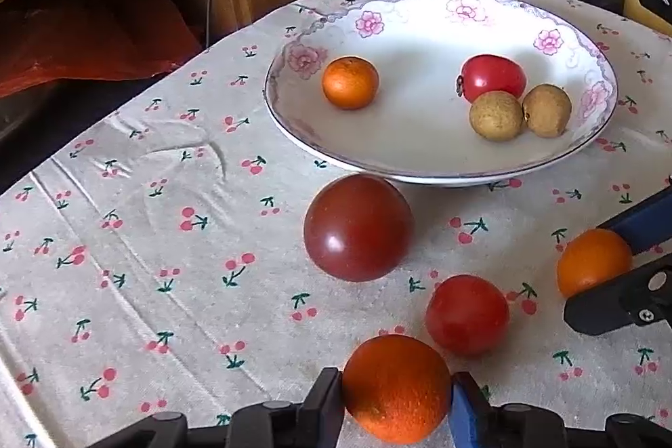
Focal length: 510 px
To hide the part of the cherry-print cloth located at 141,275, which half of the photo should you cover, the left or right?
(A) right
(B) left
B
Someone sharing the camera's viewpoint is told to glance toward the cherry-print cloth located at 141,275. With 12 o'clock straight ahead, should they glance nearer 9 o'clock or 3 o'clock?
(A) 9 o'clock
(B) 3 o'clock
A
